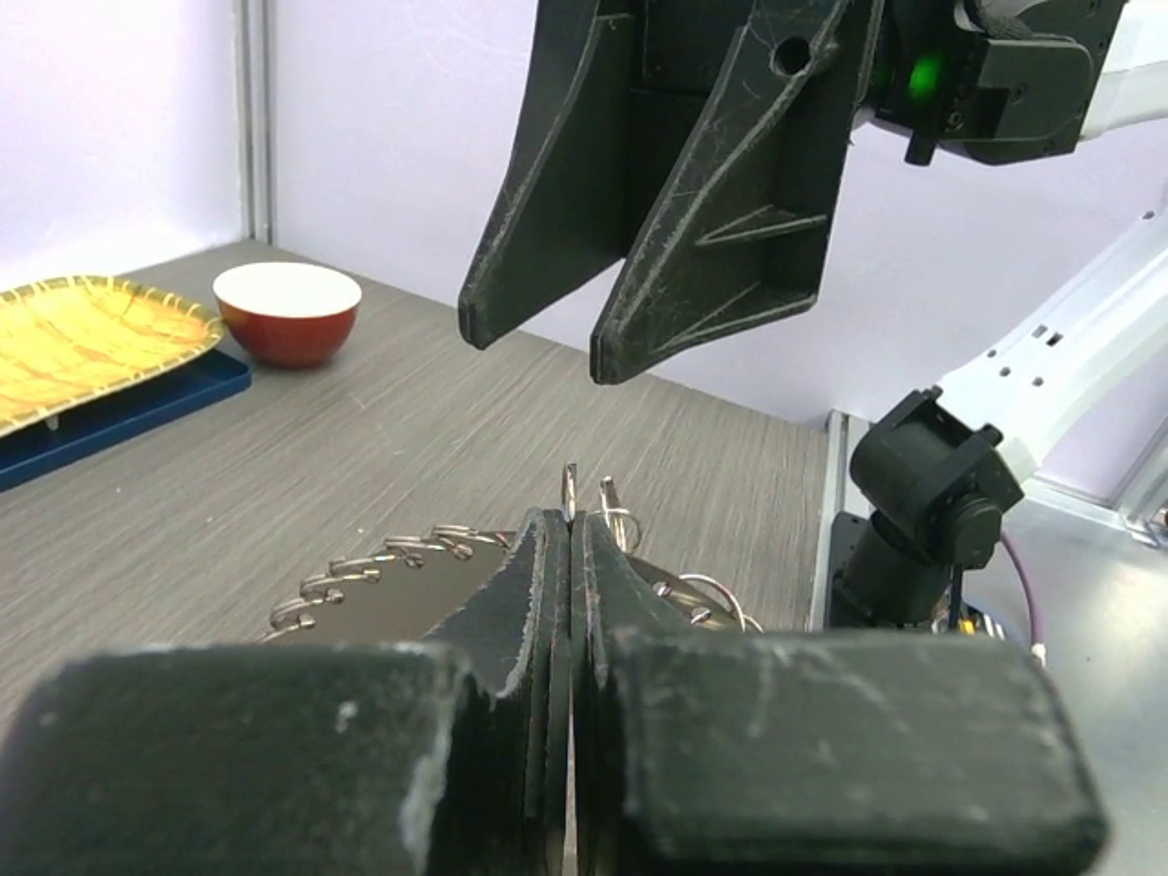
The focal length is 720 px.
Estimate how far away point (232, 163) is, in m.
0.82
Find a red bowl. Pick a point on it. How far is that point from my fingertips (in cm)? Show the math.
Where the fingertips would meet: at (569, 529), depth ≈ 14.9 cm
Red bowl: at (278, 320), depth ≈ 55.9 cm
Forward = object depth - fingertip depth = 55.9 - 14.9 = 41.0 cm
Right of the fingertips ≈ -23.8 cm
Down from the fingertips ≈ -11.3 cm
Straight-line distance = sqrt(forward^2 + right^2 + down^2) = sqrt(41.0^2 + (-23.8)^2 + (-11.3)^2) = 48.7 cm
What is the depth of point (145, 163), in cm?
72.0
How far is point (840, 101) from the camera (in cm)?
16.7
